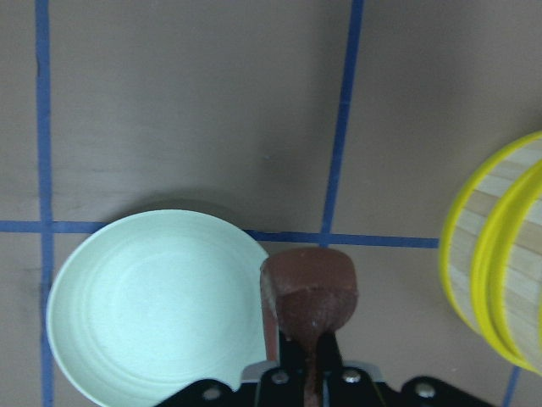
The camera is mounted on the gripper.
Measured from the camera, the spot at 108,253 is 13.0 inches away.
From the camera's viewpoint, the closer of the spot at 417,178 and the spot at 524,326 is the spot at 524,326.
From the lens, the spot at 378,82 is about 13.1 inches away.
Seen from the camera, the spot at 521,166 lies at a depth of 13.0 inches.
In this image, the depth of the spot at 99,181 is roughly 12.8 inches.
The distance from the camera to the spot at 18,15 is 11.4 inches.
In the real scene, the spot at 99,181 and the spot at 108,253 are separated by 2.4 inches, point to point.
